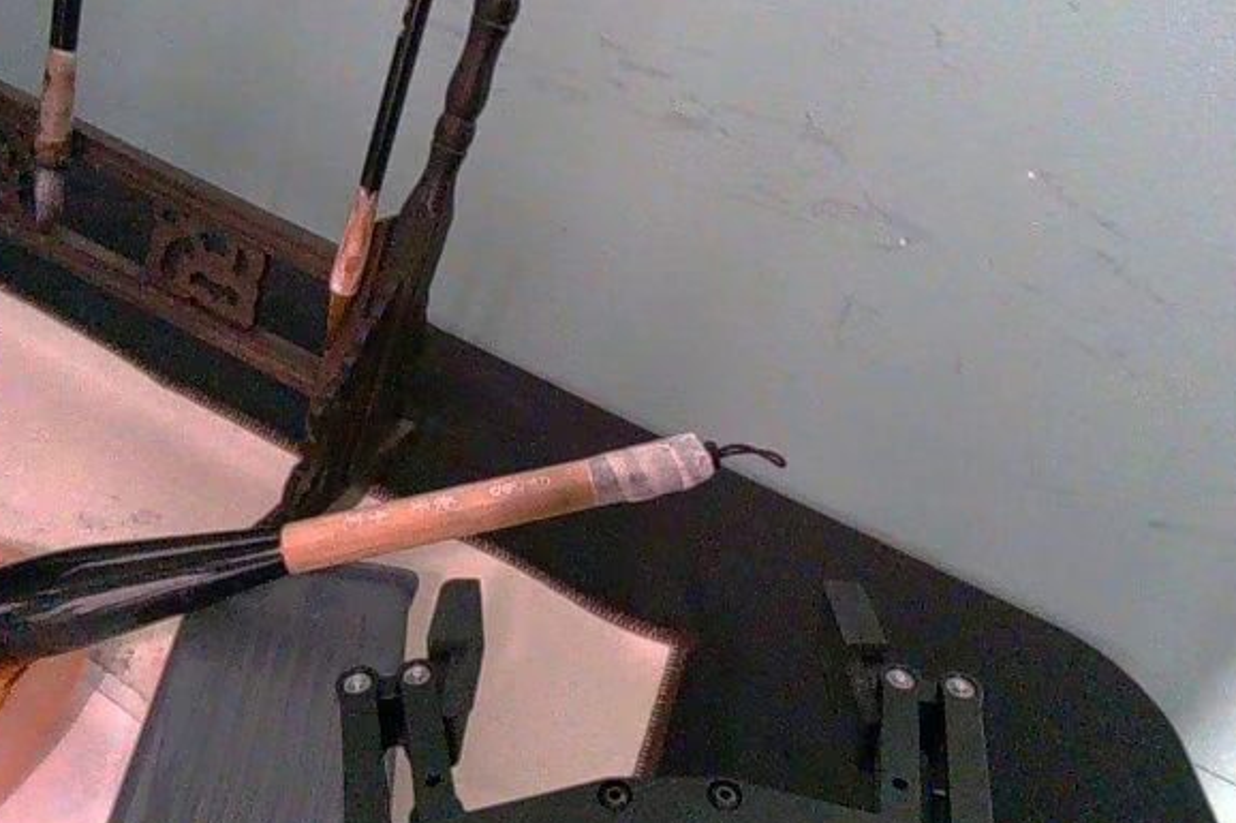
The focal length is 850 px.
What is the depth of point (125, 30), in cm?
48.8
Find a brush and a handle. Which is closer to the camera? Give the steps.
Brush: pixel (58, 601), depth: about 20.4 cm
Handle: pixel (653, 469), depth: about 22.5 cm
Comparison: 20.4 < 22.5
Answer: brush
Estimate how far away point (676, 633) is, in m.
0.333
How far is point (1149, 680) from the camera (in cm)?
45.4
